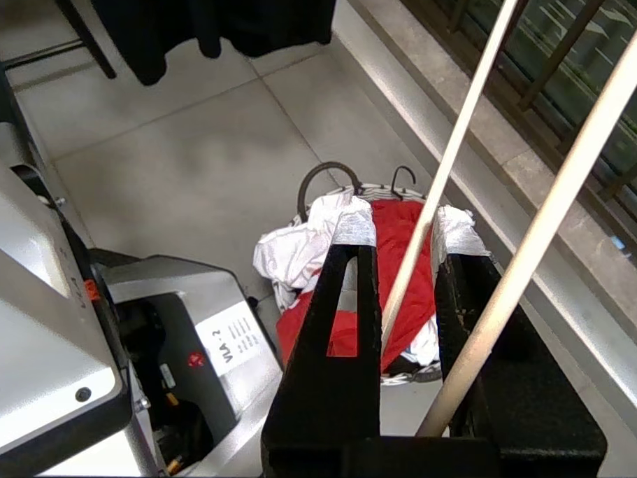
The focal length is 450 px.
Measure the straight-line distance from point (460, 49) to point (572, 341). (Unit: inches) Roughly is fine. Close to 31 inches.
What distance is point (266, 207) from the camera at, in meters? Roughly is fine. Roughly 1.25 meters.
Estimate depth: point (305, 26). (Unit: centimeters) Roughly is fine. It's roughly 77 centimeters from the lens.
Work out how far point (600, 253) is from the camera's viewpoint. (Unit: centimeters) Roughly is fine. Looks like 92 centimeters.
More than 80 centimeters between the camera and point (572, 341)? Yes.
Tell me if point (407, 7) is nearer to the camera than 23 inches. No.
